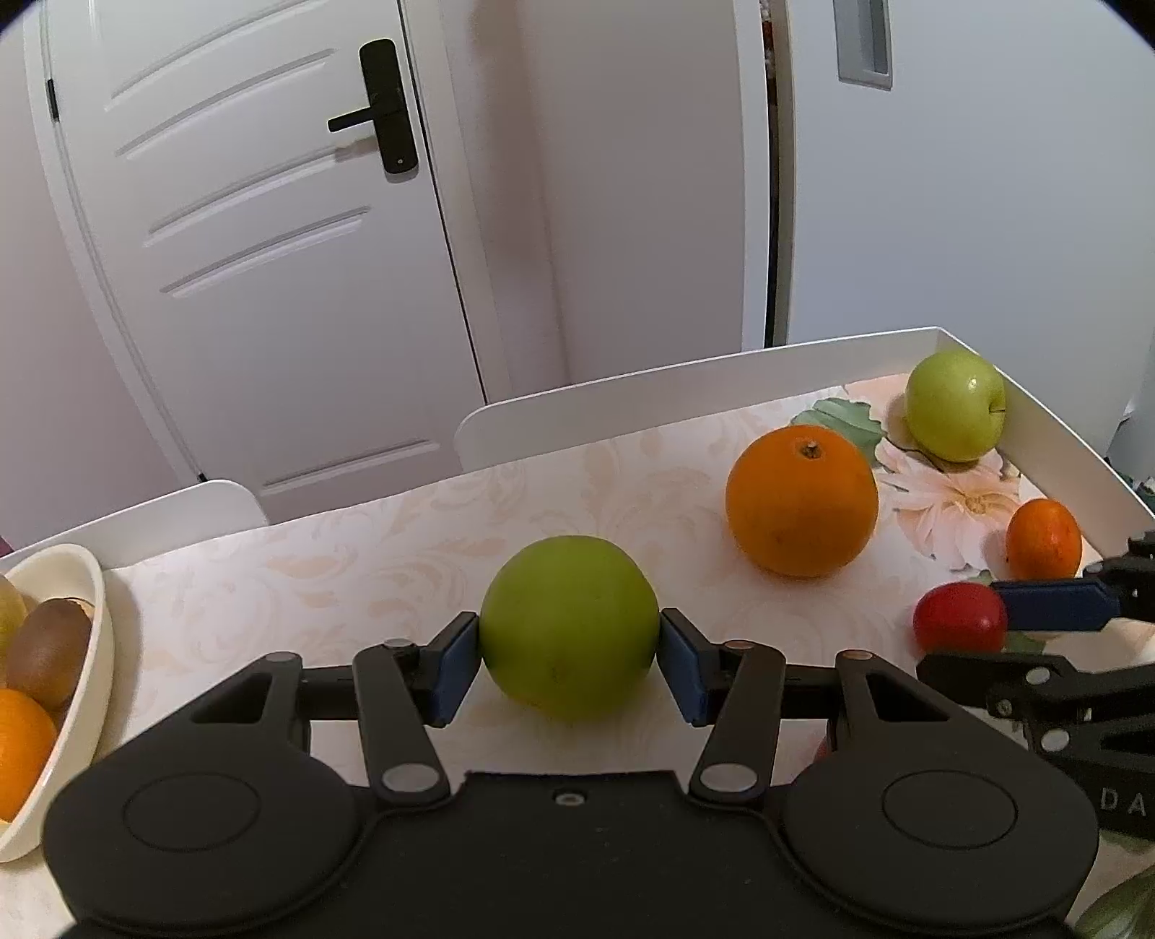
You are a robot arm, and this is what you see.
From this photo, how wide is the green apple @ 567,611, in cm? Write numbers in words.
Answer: five centimetres
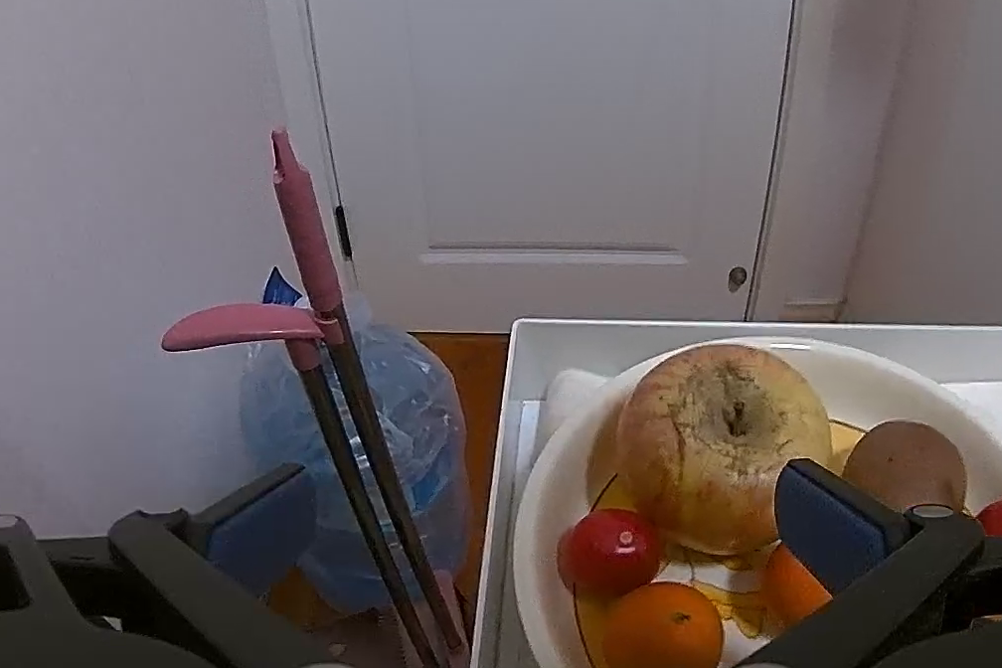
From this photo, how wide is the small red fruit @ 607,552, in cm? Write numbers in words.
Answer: three centimetres
